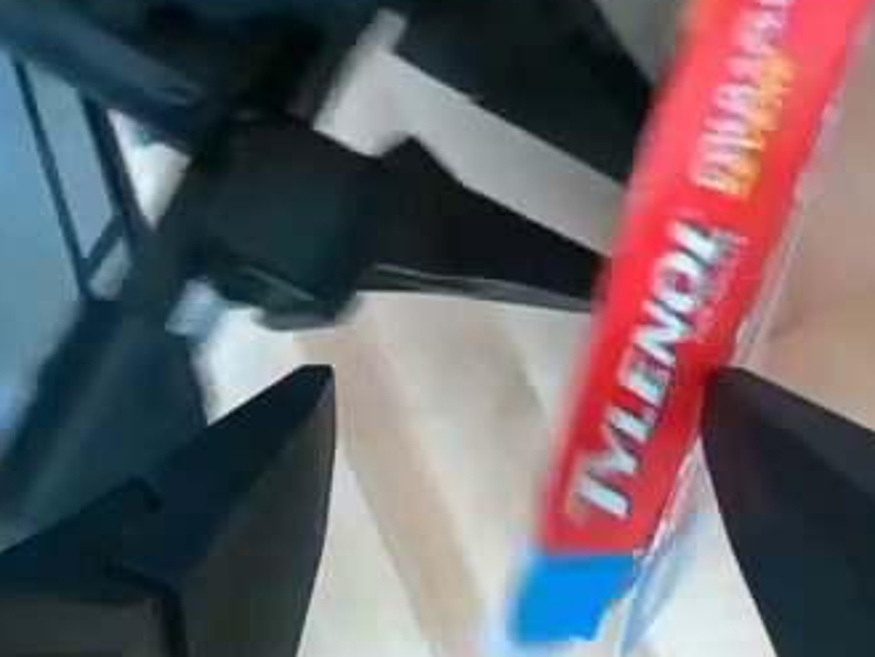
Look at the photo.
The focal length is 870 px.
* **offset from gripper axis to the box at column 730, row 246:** Right: 0.022 m, up: 0.022 m
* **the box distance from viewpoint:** 0.103 m
